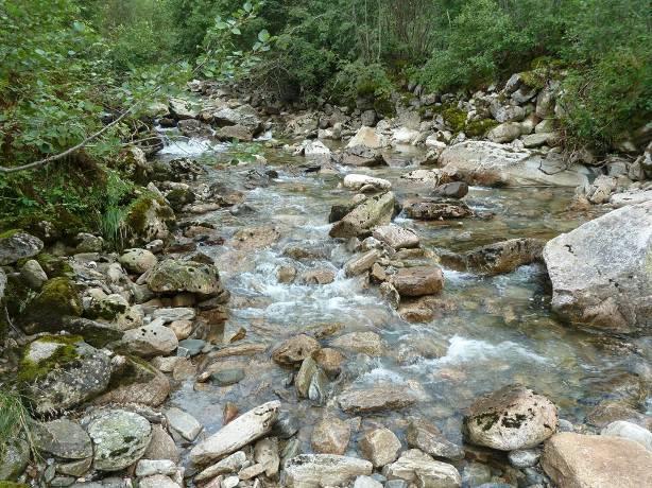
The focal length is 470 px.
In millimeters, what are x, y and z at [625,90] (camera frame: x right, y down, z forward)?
(6903, -3531, 10844)

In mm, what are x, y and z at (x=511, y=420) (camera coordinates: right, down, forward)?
(1425, 1360, 3625)

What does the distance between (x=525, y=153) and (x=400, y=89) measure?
395 inches

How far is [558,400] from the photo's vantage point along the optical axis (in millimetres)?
4188

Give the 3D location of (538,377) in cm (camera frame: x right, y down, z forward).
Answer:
(205, 128, 454)

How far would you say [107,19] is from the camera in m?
32.3

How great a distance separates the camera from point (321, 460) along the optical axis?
3.38 metres

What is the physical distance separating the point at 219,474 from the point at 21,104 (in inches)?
135

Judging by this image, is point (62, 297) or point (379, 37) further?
point (379, 37)

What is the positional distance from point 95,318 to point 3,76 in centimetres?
236

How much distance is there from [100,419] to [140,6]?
4111 centimetres

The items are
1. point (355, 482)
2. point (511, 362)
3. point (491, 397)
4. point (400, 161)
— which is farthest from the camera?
point (400, 161)

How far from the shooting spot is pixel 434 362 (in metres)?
4.86

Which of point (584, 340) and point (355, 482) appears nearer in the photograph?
point (355, 482)

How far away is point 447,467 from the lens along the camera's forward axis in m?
3.34

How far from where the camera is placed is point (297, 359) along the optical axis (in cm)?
474

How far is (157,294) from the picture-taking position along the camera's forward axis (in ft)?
19.0

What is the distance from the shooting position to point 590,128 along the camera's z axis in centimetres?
1139

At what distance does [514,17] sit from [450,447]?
1679 centimetres

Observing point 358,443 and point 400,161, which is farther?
point 400,161

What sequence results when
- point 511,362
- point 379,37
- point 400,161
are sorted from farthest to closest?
point 379,37 > point 400,161 > point 511,362

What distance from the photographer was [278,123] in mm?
23375

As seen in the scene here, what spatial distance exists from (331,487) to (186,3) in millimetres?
28507
